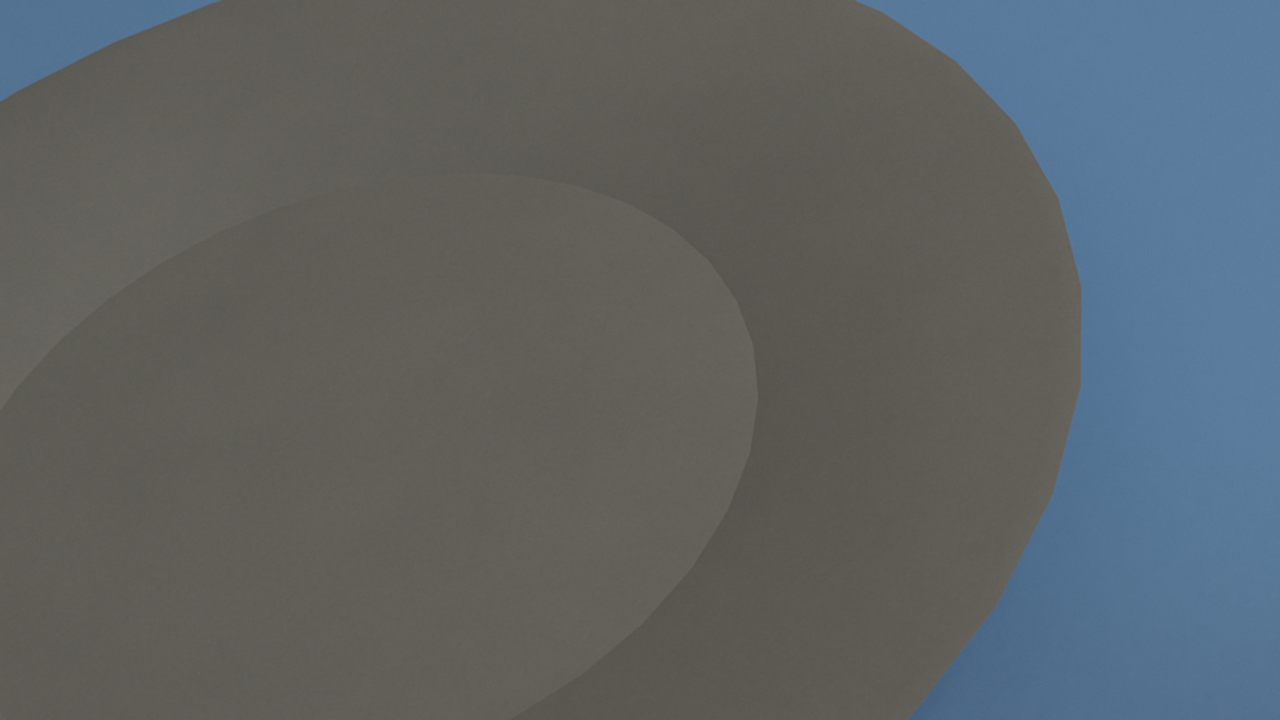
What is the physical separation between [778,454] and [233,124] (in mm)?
123

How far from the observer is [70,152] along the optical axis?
36.6 cm

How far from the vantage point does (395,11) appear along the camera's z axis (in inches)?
14.67

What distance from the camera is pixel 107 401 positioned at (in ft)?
1.089

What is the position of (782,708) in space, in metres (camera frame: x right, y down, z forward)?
(0.016, 0.039, 0.252)

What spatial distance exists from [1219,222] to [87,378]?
0.168 meters

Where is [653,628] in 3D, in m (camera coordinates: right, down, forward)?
(0.002, 0.033, 0.276)

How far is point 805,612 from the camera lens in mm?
264

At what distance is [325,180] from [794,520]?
0.117 metres

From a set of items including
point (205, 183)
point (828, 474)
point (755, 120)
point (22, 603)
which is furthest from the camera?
point (205, 183)

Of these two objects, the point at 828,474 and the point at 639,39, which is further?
the point at 639,39

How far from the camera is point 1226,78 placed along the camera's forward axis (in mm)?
337

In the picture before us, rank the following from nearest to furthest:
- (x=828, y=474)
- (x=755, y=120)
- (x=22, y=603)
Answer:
(x=828, y=474) < (x=22, y=603) < (x=755, y=120)

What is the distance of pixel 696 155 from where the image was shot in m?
0.338

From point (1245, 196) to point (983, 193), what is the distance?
0.041m

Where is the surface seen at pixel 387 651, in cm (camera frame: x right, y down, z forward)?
(-3.2, 3.7, 28.4)

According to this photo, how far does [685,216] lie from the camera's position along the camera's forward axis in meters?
0.333

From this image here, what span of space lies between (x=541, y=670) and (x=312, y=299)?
0.285 ft

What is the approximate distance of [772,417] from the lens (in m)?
0.298

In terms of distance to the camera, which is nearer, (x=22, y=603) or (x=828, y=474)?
(x=828, y=474)

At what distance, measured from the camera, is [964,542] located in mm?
261

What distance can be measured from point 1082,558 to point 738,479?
46mm
